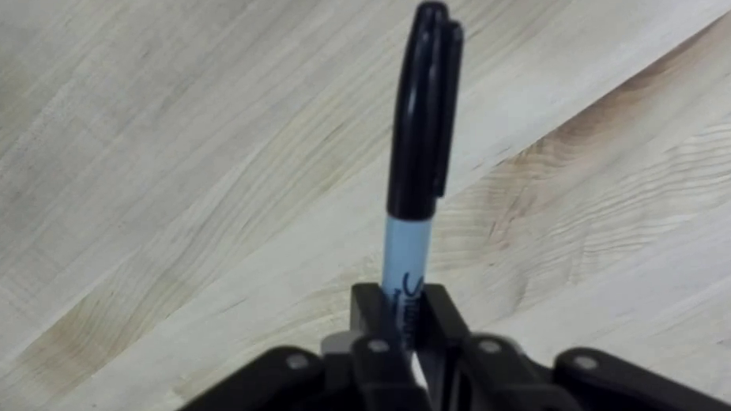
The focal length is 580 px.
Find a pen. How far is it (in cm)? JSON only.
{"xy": [431, 63], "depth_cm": 13.2}
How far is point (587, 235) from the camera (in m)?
0.29
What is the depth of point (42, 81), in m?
0.28
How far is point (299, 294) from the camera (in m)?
0.33
